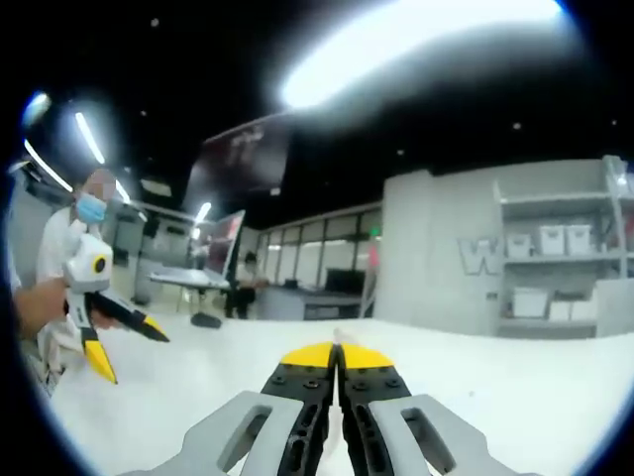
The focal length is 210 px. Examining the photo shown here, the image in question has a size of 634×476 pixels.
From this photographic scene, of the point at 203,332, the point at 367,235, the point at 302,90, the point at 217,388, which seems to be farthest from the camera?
the point at 367,235

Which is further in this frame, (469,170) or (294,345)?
(469,170)

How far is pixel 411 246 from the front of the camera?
3.321m

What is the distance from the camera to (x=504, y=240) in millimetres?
1939

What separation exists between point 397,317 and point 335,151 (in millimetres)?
2874

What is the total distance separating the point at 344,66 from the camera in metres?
1.231

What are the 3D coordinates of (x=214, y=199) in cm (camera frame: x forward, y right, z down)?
(73.0, -46.1, -17.9)

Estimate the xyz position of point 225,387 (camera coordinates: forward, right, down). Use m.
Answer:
(0.246, -0.167, 0.226)

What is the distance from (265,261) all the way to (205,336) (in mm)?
5561

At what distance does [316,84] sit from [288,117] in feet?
3.931

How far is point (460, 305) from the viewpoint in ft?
4.996

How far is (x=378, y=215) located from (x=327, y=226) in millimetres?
1269

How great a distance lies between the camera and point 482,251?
2580mm

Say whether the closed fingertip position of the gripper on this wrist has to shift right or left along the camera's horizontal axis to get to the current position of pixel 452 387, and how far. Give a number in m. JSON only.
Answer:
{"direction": "right", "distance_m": 0.236}

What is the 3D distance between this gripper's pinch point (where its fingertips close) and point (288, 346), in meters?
0.469

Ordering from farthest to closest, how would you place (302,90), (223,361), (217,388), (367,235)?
(367,235), (302,90), (223,361), (217,388)

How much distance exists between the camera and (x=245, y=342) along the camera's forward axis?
477mm

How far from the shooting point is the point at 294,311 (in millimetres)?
2296

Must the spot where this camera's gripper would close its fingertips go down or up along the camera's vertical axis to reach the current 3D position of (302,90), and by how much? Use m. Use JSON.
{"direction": "up", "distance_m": 1.434}

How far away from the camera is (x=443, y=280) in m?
2.857

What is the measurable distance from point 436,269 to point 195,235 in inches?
193.14

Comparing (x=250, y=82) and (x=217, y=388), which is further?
(x=250, y=82)

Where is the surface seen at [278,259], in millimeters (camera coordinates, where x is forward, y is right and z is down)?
(5597, -1406, 389)

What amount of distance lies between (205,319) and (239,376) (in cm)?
31.6

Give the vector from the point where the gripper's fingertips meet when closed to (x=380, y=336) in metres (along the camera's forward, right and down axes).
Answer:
(0.630, 0.187, 0.306)

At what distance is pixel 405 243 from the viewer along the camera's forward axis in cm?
339.9
